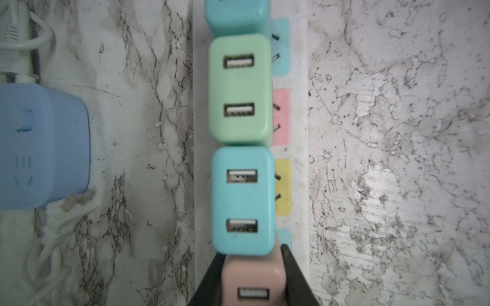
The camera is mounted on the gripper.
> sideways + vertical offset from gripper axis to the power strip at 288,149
Right: 0.022m, up: 0.047m.
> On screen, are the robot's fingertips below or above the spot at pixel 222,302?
Above.
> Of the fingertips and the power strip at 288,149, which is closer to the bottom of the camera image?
The fingertips.
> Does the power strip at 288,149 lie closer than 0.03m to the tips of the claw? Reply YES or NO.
NO.
